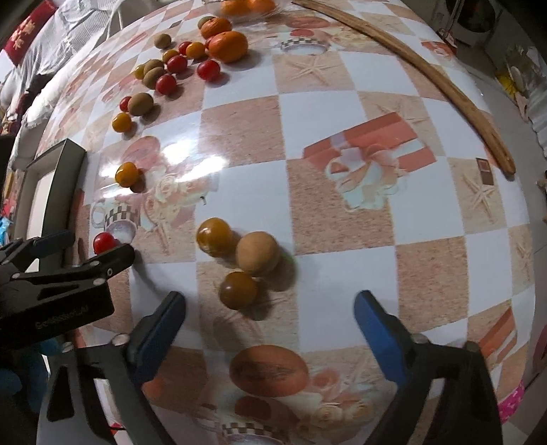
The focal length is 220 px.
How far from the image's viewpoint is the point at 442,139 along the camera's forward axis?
5.17 inches

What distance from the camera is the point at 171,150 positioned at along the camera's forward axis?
6.27 inches

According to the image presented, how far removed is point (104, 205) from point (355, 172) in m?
0.217

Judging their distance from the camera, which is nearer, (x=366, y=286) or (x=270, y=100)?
(x=366, y=286)

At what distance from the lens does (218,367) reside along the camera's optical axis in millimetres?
122

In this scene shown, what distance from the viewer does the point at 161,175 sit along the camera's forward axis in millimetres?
156

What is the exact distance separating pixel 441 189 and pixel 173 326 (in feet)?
0.629

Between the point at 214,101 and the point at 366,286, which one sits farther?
the point at 214,101

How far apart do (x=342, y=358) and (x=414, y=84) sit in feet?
0.783

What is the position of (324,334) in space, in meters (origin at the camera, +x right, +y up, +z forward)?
(0.032, -0.069, 0.119)

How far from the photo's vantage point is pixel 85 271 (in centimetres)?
8.4

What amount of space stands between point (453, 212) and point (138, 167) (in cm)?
25.9

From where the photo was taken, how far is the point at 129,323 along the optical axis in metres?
0.137

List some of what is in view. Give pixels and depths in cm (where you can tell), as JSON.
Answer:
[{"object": "curved wooden stick", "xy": [437, 77]}, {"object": "tan longan", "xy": [257, 253], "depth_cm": 11.3}, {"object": "yellow tomato", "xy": [215, 236], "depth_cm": 12.1}, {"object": "dark orange tomato", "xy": [238, 290], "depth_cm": 11.3}]

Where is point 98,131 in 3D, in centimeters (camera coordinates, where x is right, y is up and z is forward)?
(-21.7, 11.7, 18.8)

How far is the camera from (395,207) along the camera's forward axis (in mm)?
128

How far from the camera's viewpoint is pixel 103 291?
0.078 m

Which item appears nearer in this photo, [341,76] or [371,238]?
[371,238]
